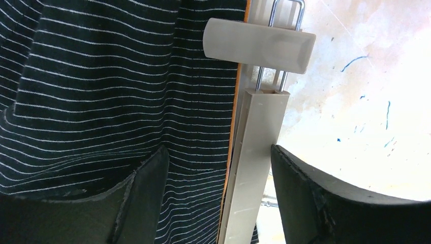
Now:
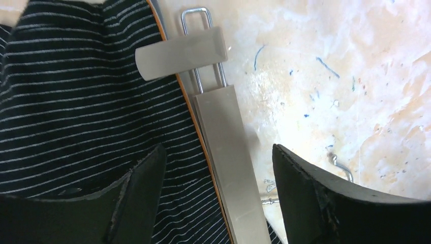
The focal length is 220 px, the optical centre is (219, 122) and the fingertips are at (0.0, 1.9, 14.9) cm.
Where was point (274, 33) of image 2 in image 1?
[384, 52]
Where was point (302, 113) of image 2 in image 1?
[338, 135]
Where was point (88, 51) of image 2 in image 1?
out of view
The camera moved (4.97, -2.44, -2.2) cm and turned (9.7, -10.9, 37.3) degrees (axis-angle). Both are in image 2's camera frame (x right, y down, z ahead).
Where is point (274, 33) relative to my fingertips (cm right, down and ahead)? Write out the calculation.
In image 1: (384, 52)
Lens distortion: small
With the camera's turn undone = (384, 52) rotated by (-9.7, 10.9, -37.3) degrees = (365, -21)
Shift in x = 365 - 274 = 91 px
Pixels from centre = 365 - 219 = 146 px
Depth = (focal length × move right - pixels from centre × move ahead) / shift = (220 × 4.97 - 146 × (-2.2)) / 91 = (1093.4 - (-321.2)) / 91 = 1414.6 / 91 = 15.5 cm
Right of the camera = (x - centre x) × depth / focal length = (274 - 219) × 15.5 / 220 = 3.9 cm
Down from the camera = (y - centre y) × depth / focal length = (33 - 122) × 15.5 / 220 = -6.3 cm
From the fingertips = (right, down, depth) - fingertips = (3.9, -6.3, 15.5) - (0.0, 1.9, 14.9) = (3.9, -8.2, 0.6) cm
Between the fingers? no
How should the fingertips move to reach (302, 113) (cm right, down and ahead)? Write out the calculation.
In image 1: (338, 135)
Lens distortion: small
With the camera's turn undone = (338, 135) rotated by (-9.7, 10.9, -37.3) degrees = (388, 75)
Shift in x = 388 - 302 = 86 px
Pixels from centre = 388 - 219 = 169 px
Depth = (focal length × move right - pixels from centre × move ahead) / shift = (220 × 4.97 - 169 × (-2.2)) / 86 = (1093.4 - (-371.8)) / 86 = 1465.2 / 86 = 17.0 cm
Right of the camera = (x - centre x) × depth / focal length = (302 - 219) × 17.0 / 220 = 6.4 cm
Down from the camera = (y - centre y) × depth / focal length = (113 - 122) × 17.0 / 220 = -0.7 cm
From the fingertips = (right, down, depth) - fingertips = (6.4, -0.7, 17.0) - (0.0, 1.9, 14.9) = (6.4, -2.6, 2.1) cm
Between the fingers? no
